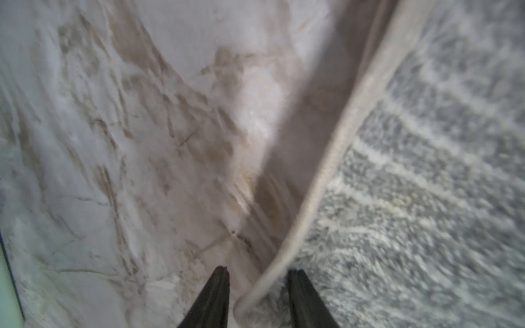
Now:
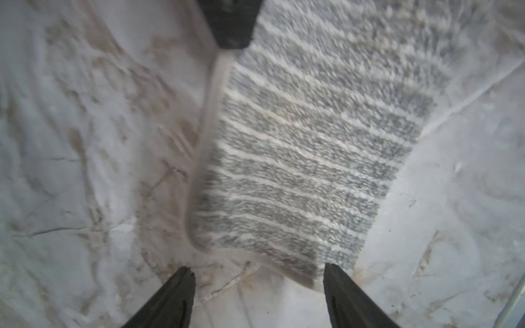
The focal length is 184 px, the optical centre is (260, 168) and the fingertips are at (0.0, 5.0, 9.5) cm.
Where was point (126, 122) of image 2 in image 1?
[169, 166]
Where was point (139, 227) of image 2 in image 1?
[182, 287]
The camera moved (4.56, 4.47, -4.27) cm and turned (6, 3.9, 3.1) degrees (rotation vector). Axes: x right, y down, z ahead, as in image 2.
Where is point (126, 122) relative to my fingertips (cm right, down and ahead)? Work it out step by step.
Match in image 1: (169, 166)
Lens distortion: small
With the camera's turn undone = (169, 166) rotated by (-6, -3.9, -3.1) degrees = (153, 191)
Shift in y = 191 - 122 = 69 px
Pixels from centre = 191 - 168 = 23 px
Depth = (focal length · move down - pixels from centre · move ahead) / shift = (184 · 4.47 - 23 · (-4.27)) / 69 = (822.48 - (-98.21)) / 69 = 920.69 / 69 = 13.3 cm
Right of the camera = (x - centre x) · depth / focal length = (126 - 260) · 13.3 / 184 = -9.7 cm
Down from the camera = (y - centre y) · depth / focal length = (122 - 168) · 13.3 / 184 = -3.3 cm
From the fingertips = (right, down, depth) - fingertips = (-9.7, -3.3, 13.3) - (0.0, 5.0, 9.5) = (-9.7, -8.3, 3.8) cm
Is that point where the fingertips would close? no
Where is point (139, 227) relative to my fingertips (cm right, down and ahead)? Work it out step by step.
Match in image 1: (182, 287)
Lens distortion: small
With the camera's turn undone = (182, 287) rotated by (-6, -3.9, -3.1) degrees = (168, 326)
Shift in y = 326 - 227 = 99 px
Pixels from centre = 326 - 168 = 158 px
Depth = (focal length · move down - pixels from centre · move ahead) / shift = (184 · 4.47 - 158 · (-4.27)) / 99 = (822.48 - (-674.66)) / 99 = 1497.14 / 99 = 15.1 cm
Right of the camera ≈ -9.9 cm
Down from the camera ≈ 4.5 cm
From the fingertips = (right, down, depth) - fingertips = (-9.9, 4.5, 15.1) - (0.0, 5.0, 9.5) = (-9.9, -0.5, 5.6) cm
Is that point where the fingertips would close? no
